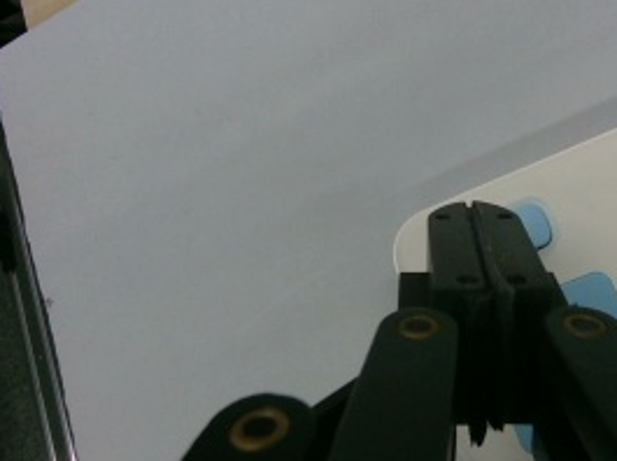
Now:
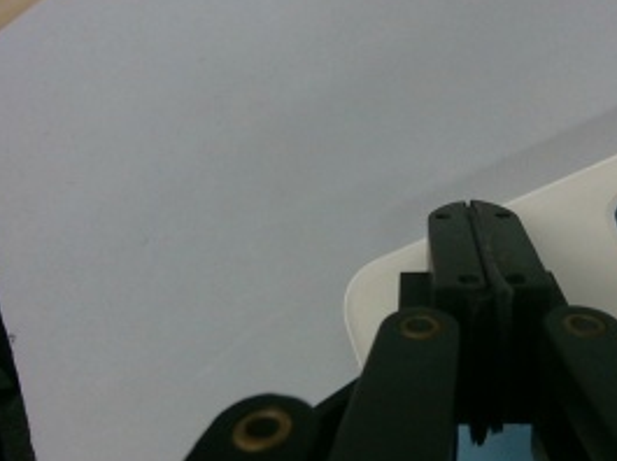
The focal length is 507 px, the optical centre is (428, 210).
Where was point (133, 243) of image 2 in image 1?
[175, 213]
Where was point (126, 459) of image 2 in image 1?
[163, 414]
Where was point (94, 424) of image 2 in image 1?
[130, 382]
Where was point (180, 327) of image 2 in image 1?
[220, 289]
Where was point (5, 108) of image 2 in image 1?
[50, 90]
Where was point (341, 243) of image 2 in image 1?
[377, 211]
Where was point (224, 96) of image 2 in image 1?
[268, 81]
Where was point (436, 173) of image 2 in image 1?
[466, 149]
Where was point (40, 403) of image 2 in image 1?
[76, 364]
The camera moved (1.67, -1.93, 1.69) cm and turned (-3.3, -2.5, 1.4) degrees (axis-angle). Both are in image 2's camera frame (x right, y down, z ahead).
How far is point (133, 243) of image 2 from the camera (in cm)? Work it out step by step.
In image 1: (175, 213)
Lens distortion: small
With the camera's turn undone = (175, 213) rotated by (3.3, 2.5, -1.4) degrees = (202, 190)
Shift in x = 202 − 133 = 69 px
Pixels from centre = 202 − 428 = -226 px
Depth = (focal length × move right − pixels from centre × move ahead) ÷ shift = (507 × 1.67 − (-226) × 1.69) ÷ 69 = (846.69 − (-381.94)) ÷ 69 = 1228.63 ÷ 69 = 17.8 cm
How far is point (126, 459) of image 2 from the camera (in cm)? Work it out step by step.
In image 1: (163, 414)
Lens distortion: small
With the camera's turn undone = (163, 414) rotated by (3.3, 2.5, -1.4) degrees = (200, 383)
Shift in y = 383 − 459 = -76 px
Pixels from centre = 383 − 210 = 173 px
Depth = (focal length × move down − pixels from centre × move ahead) ÷ shift = (507 × (-1.93) − 173 × 1.69) ÷ (-76) = (-978.51 − 292.37) ÷ (-76) = -1270.88 ÷ (-76) = 16.7 cm
